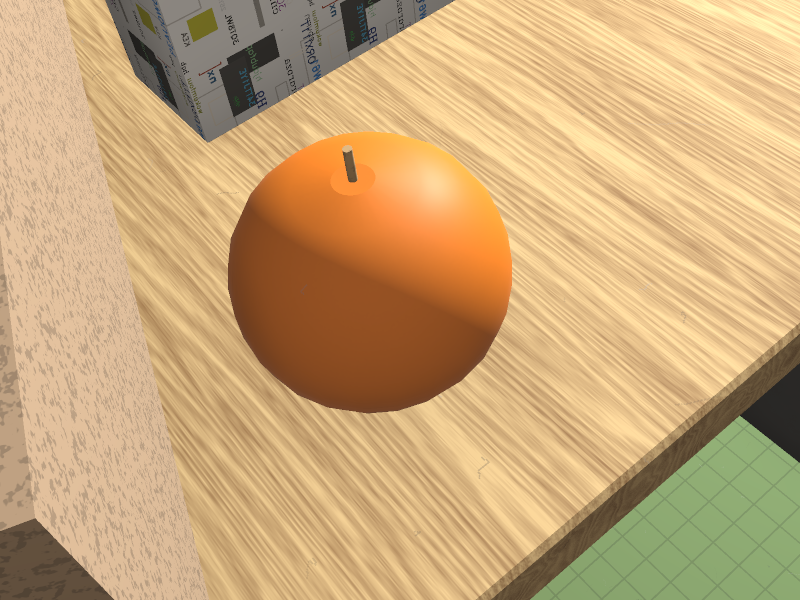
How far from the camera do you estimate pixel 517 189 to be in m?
0.319

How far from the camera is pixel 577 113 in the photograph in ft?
1.117

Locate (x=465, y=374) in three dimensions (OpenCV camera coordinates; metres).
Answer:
(0.018, 0.020, 0.244)

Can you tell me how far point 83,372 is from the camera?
185 mm

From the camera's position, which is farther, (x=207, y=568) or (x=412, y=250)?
(x=207, y=568)

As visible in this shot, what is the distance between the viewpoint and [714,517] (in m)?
0.968

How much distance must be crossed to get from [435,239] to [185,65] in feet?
0.491

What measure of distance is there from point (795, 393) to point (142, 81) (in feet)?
2.574

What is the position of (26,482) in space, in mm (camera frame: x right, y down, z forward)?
(-52, 26, 127)

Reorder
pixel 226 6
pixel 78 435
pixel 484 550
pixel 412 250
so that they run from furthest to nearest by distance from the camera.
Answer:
pixel 226 6 > pixel 484 550 > pixel 412 250 > pixel 78 435

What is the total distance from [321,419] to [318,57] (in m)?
0.161

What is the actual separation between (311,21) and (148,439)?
18.6 cm

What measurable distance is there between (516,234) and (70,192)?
0.143 meters

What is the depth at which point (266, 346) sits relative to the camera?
23.2 cm

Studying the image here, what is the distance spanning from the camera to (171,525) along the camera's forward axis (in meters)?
0.222

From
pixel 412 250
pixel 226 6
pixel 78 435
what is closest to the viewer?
pixel 78 435

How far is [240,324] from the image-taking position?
241 mm

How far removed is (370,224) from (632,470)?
102mm

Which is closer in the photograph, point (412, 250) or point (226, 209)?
point (412, 250)

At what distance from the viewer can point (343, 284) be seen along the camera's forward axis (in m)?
0.216

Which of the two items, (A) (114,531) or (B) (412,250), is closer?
(A) (114,531)

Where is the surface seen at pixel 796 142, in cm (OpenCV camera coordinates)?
(14.1, -5.6, 32.0)

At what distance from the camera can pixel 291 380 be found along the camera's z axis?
0.237m
